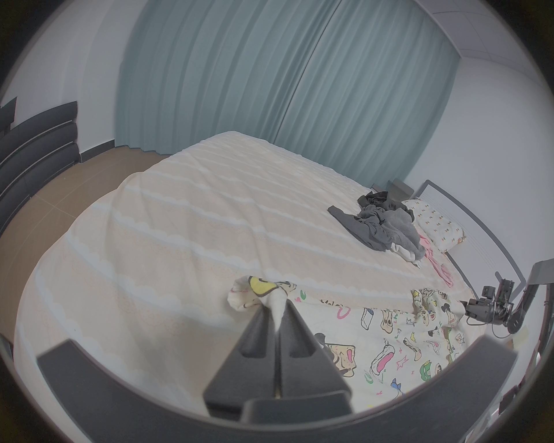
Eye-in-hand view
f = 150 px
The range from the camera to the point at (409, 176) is 148.0 cm.
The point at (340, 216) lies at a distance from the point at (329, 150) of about 113.0 cm.
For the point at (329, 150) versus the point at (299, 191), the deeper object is the point at (329, 150).
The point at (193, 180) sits 29.5 cm from the camera.
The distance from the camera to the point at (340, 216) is 40.6 cm.
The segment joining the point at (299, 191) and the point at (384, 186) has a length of 173.1 cm.
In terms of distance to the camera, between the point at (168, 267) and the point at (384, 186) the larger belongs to the point at (384, 186).
